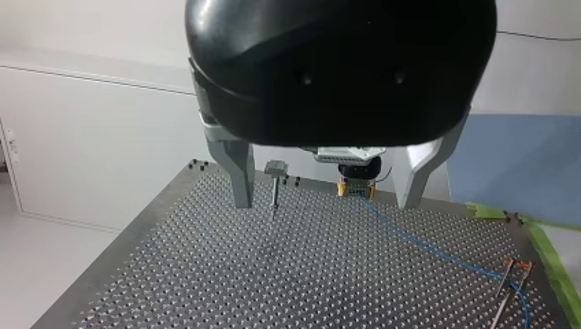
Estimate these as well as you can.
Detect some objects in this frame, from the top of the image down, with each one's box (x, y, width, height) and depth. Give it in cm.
1. blue panel: [448, 115, 133, 110]; 121.1 cm
2. metal post: [271, 177, 9, 31]; 90.7 cm
3. green tape: [466, 203, 115, 126]; 88.9 cm

